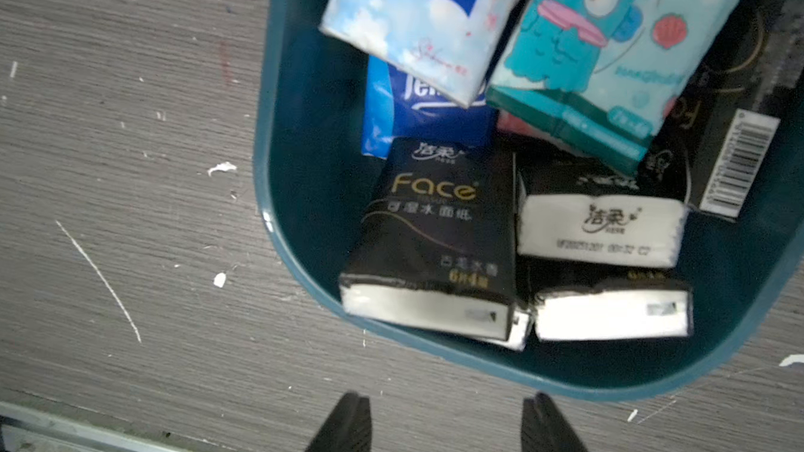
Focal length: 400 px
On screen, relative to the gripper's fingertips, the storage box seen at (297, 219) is higher.
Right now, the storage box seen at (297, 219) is 8.0 centimetres from the gripper tips.
